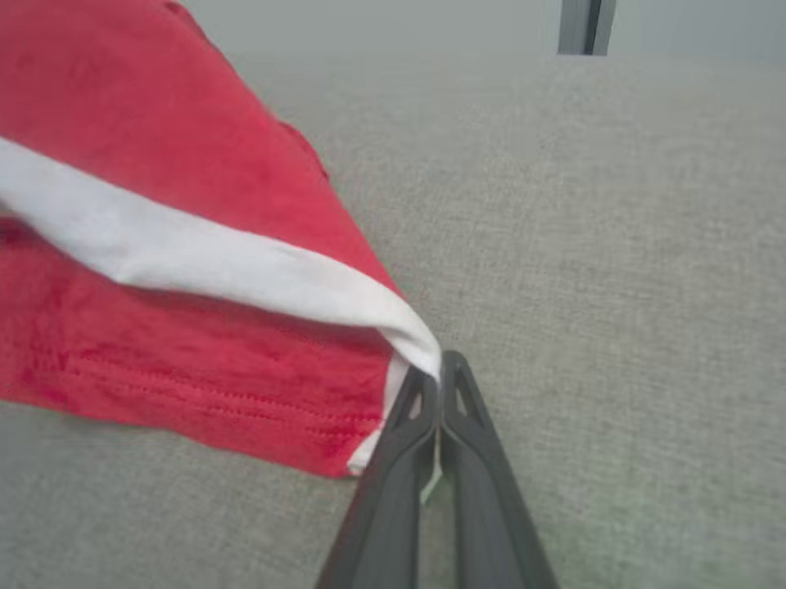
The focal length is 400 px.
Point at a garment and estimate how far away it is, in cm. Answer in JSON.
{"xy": [178, 303], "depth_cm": 12.7}
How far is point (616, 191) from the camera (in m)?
0.163
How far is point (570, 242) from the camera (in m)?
0.148
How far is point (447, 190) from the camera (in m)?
0.176
